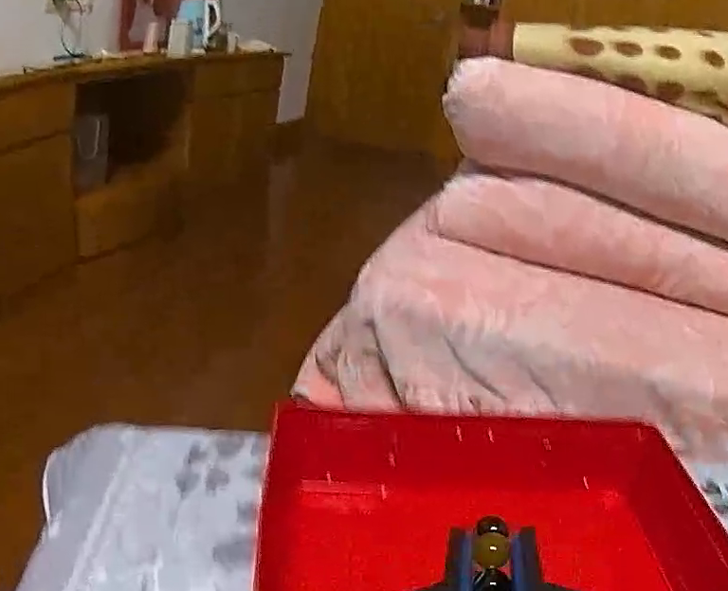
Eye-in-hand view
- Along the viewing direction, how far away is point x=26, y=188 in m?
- About 1.42m.
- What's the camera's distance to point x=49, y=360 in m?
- About 1.30m.
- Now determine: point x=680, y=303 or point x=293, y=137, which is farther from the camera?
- It would be point x=293, y=137.
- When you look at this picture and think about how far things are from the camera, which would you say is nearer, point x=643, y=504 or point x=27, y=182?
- Point x=643, y=504, by the look of it.
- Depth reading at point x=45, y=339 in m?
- Depth: 1.38m.
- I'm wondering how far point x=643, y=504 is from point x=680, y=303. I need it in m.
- Close to 0.63m.
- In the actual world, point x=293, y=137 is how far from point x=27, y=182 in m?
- approx 2.52m
